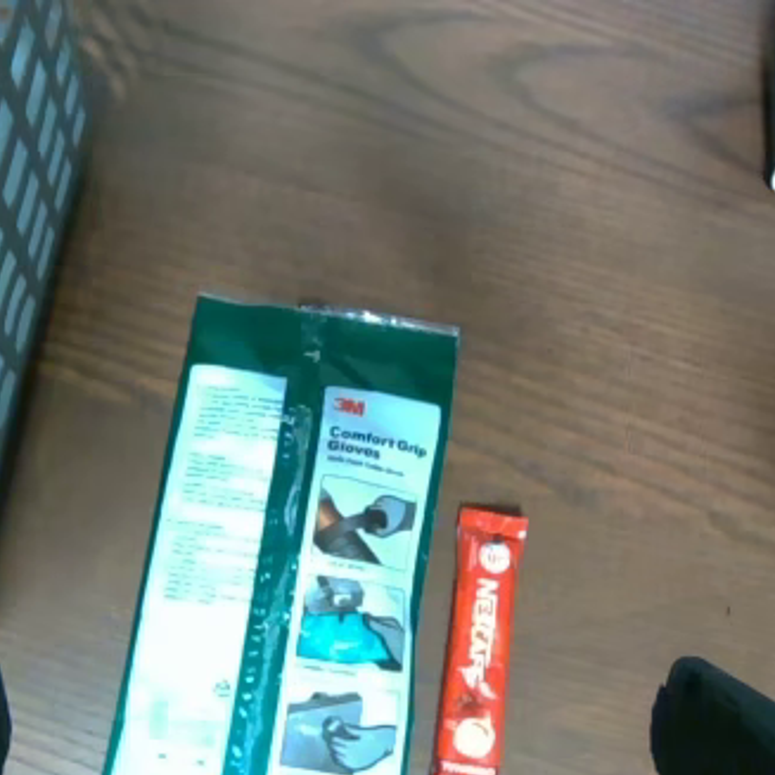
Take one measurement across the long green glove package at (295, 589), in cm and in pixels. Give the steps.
Real span ≈ 13.1 cm
Edge pixels: (145, 573), (418, 603)
Span in the image = √((418 − 145)² + (603 − 573)²) = 275 px
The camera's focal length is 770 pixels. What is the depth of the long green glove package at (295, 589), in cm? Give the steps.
Depth = focal length × real span ÷ span in the image = 770 × 13.1 ÷ 275 = 36.7 cm
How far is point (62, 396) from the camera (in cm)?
39.1
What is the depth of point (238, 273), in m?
0.41
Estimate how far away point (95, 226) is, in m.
0.42
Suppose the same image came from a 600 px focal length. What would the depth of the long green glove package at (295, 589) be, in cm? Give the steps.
Depth = focal length × real span ÷ span in the image = 600 × 13.1 ÷ 275 = 28.6 cm
